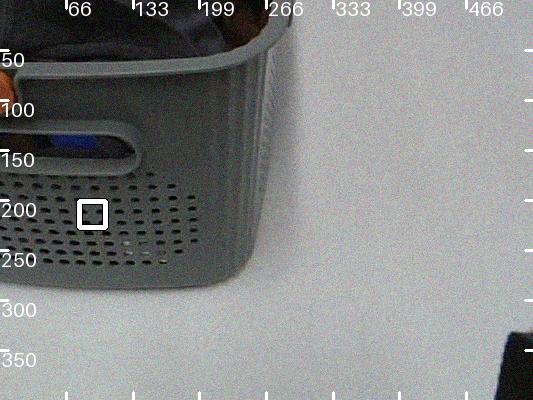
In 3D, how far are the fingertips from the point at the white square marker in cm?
about 25.9 centimetres
